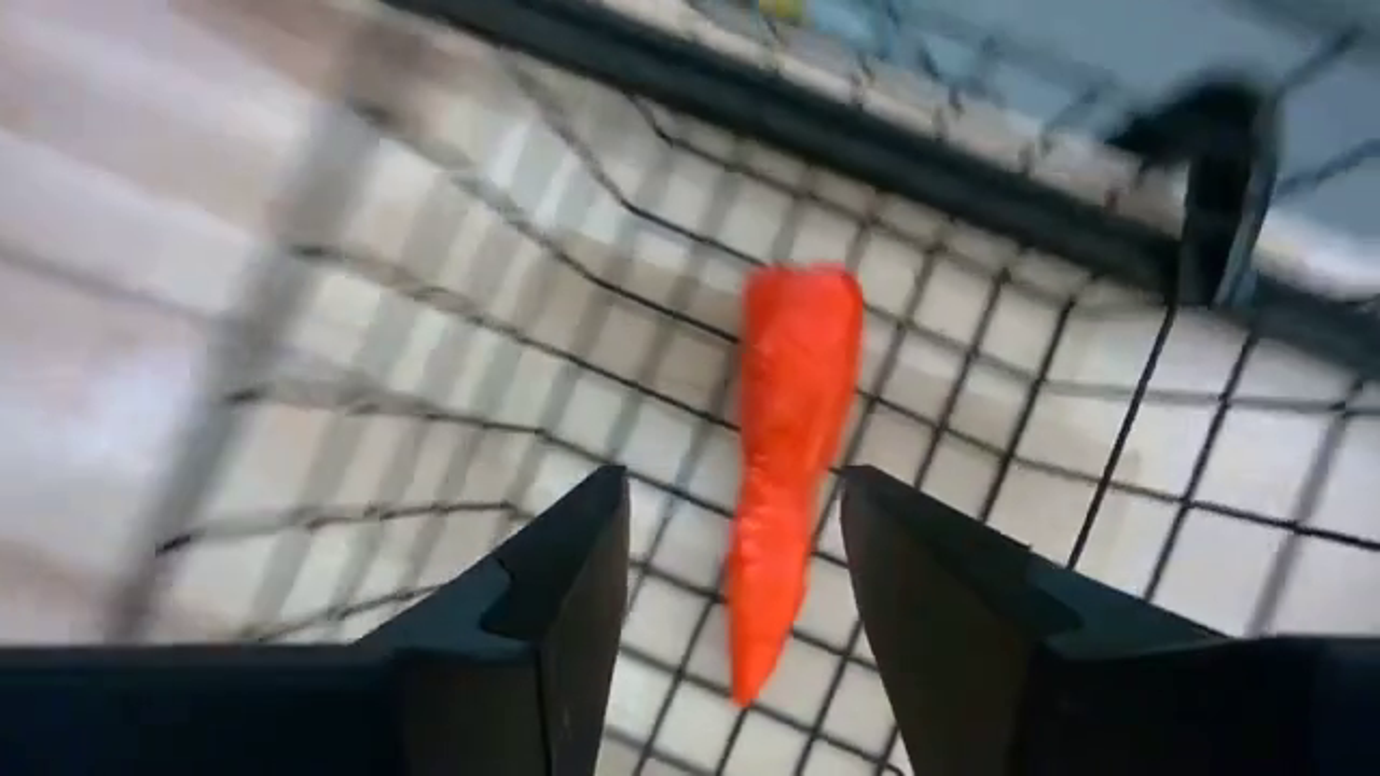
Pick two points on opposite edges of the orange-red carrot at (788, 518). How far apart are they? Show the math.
Physical span: about 12.6 cm
Endpoints: (779, 654), (806, 267)
Span in the image = sqrt((806 - 779)^2 + (654 - 267)^2) = 388 px
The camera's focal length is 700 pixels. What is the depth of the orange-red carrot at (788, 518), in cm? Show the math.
Distance from the camera = focal length * physical span / span in the image = 700 * 12.6 / 388 = 22.7 cm
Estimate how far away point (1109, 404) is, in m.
0.251
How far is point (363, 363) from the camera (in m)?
0.254
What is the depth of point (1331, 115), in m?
0.248
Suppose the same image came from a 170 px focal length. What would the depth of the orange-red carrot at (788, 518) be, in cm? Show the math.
Distance from the camera = focal length * physical span / span in the image = 170 * 12.6 / 388 = 5.5 cm
